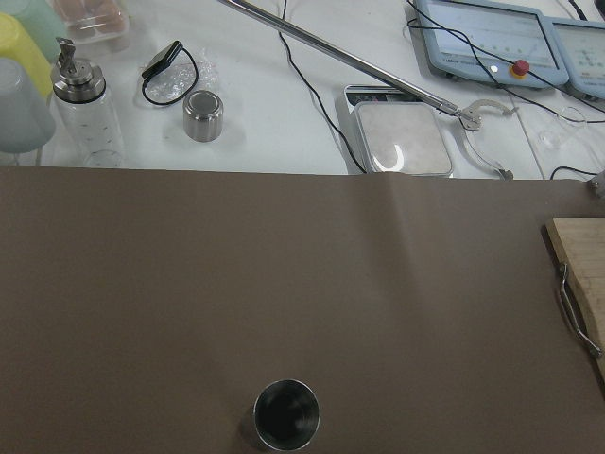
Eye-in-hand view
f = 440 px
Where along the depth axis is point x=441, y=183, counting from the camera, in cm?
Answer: approximately 58.3 cm
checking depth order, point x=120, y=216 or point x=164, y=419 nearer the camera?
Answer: point x=164, y=419
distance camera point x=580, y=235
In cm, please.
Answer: approximately 57.2 cm
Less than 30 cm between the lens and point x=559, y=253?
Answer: no
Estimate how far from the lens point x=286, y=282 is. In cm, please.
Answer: approximately 47.5 cm
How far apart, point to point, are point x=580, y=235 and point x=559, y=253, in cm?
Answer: approximately 4.3 cm
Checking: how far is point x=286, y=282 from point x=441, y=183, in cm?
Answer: approximately 25.7 cm
